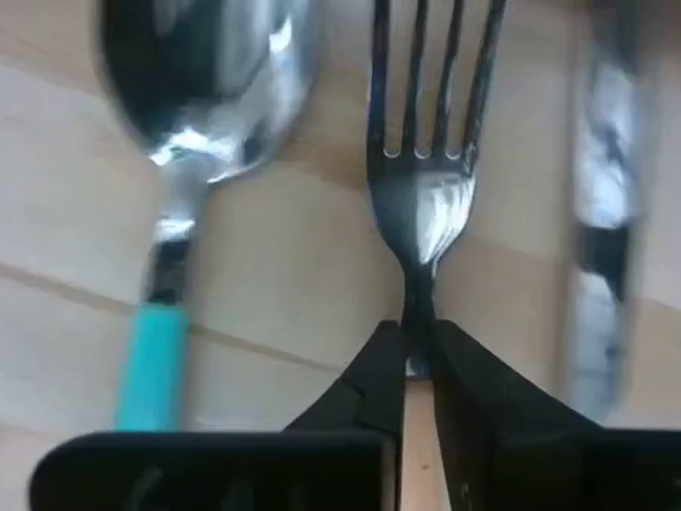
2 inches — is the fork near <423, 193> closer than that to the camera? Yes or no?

No

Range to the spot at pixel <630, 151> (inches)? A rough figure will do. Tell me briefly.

Around 4 inches.

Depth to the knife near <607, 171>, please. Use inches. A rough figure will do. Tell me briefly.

The knife near <607, 171> sits about 4 inches away.

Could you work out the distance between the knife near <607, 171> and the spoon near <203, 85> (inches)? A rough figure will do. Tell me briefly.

I get 4 inches.

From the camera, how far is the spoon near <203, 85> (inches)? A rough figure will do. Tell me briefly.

The spoon near <203, 85> sits about 4 inches away.

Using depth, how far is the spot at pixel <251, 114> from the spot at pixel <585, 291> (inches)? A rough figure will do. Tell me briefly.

That's roughly 3 inches.

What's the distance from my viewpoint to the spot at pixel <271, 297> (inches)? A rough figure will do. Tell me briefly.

Roughly 4 inches from the viewpoint.

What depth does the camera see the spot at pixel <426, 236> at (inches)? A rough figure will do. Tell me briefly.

Somewhere near 4 inches.

